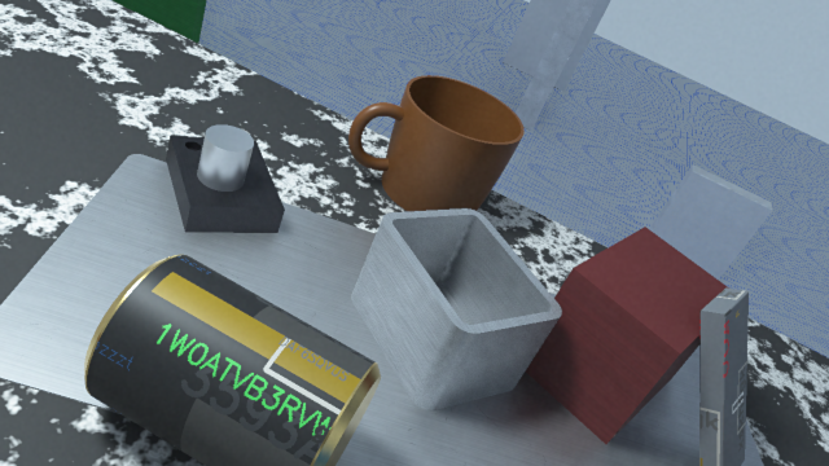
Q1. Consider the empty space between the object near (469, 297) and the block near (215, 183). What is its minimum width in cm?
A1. 7

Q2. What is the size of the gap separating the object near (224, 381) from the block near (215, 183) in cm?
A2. 9

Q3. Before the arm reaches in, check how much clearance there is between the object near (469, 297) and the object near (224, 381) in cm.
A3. 5

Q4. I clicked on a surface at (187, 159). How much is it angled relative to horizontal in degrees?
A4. 0

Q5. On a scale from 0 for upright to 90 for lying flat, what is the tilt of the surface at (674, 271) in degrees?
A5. 90

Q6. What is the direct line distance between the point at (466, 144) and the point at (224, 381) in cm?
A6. 27

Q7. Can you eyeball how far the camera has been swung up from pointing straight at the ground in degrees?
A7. 56

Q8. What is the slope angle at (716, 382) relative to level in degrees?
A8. 89

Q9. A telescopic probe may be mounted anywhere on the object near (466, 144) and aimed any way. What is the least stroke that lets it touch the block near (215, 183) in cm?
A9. 7

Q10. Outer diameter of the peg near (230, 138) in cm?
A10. 3

